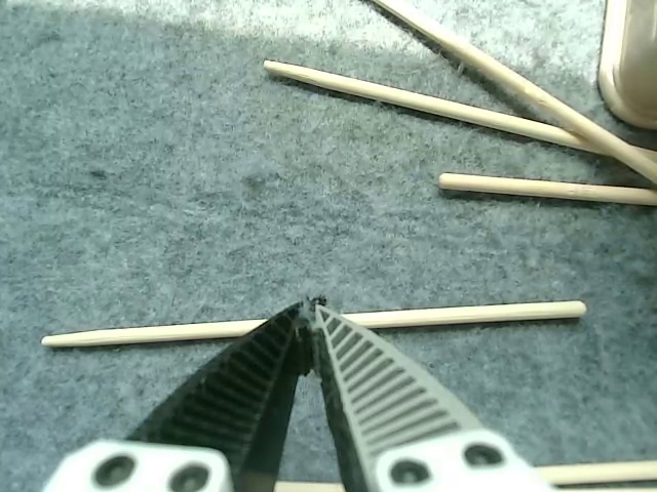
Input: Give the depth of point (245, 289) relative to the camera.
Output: 171mm
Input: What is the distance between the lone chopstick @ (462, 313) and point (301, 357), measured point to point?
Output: 66mm
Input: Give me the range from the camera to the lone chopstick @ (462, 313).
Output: 161mm
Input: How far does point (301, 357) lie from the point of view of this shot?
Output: 124mm
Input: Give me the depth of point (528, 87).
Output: 168mm
